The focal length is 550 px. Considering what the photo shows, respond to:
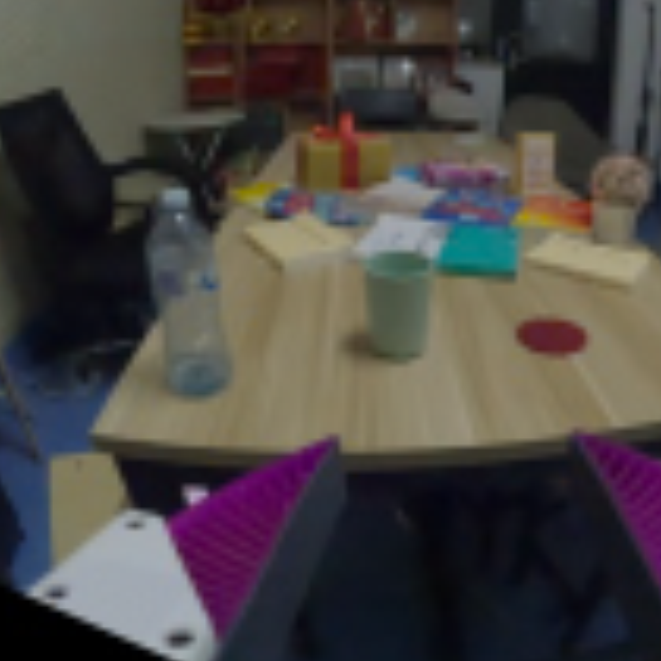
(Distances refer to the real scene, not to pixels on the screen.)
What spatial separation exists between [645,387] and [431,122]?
283.3 centimetres

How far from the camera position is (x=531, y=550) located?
3.679 ft

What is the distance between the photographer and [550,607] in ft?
3.394

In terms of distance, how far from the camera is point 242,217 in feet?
3.744

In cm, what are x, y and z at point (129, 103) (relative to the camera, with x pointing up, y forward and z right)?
(114.4, 267.3, -115.6)

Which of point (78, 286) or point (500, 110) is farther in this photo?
point (500, 110)

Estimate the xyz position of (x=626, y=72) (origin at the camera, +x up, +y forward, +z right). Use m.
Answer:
(1.879, 3.296, 2.134)

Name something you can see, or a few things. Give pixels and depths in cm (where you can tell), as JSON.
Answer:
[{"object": "clear bottle", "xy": [192, 299]}, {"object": "wooden table", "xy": [513, 393], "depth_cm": 56.0}, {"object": "pale cup", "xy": [399, 299], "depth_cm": 58.8}]

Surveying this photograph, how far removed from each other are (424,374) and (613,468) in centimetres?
48.9

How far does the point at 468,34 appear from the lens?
3319mm

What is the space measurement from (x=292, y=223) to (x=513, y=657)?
979 mm

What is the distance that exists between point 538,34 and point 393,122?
4.929ft

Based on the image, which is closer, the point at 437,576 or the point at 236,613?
the point at 236,613

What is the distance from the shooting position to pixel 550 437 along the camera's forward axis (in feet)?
1.620

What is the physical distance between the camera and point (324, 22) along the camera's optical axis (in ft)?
10.552

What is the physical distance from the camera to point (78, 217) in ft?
5.508

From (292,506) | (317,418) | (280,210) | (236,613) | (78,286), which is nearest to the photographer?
(236,613)

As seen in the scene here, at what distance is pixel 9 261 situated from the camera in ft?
6.050
